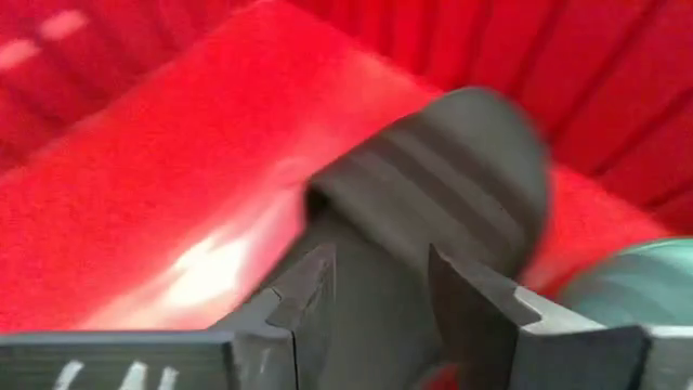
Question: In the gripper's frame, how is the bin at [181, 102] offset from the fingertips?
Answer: Go 5.2 inches left, 1.2 inches up and 6.4 inches forward.

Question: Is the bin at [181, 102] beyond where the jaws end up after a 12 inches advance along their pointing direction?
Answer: no

